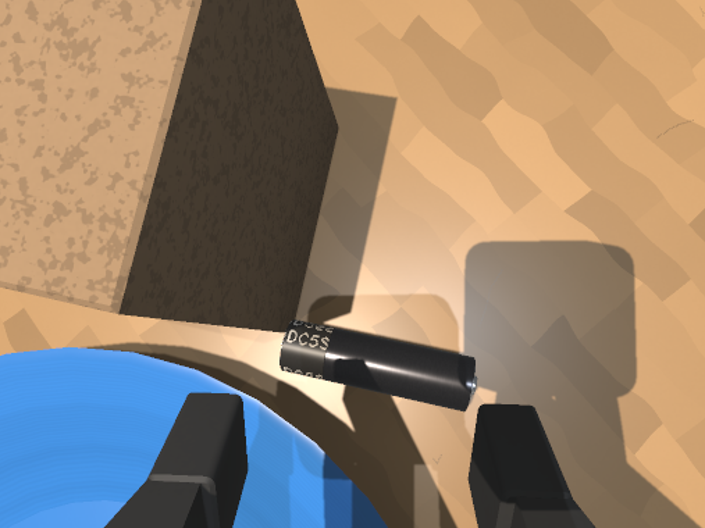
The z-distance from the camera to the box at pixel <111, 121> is 67 millimeters.
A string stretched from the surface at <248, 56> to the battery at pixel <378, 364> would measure 82 millimeters.
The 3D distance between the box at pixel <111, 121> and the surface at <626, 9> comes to 155 millimeters.
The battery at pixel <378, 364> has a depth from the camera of 140 millimeters.
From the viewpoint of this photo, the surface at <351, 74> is 168 millimeters away.
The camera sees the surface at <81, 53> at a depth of 69 millimeters.
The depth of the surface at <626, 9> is 161 millimeters.
